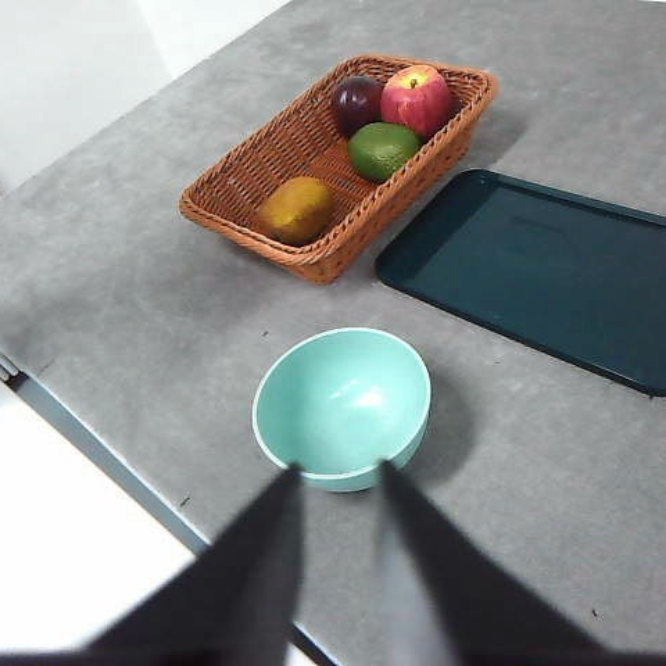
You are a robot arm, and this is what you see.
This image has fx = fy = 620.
To sit in the horizontal centre of the image, should the dark tray at (629, 294) move right or left?
left
For reaching the mint-green bowl at (343, 403), does the dark tray at (629, 294) go up or down in the picture?
down
Imagine someone sliding the mint-green bowl at (343, 403) over to the dark tray at (629, 294). Right or left, in the image?
right
Does the mint-green bowl at (343, 403) have a width above 20cm? Write 1 for yes and 0 for no.
0
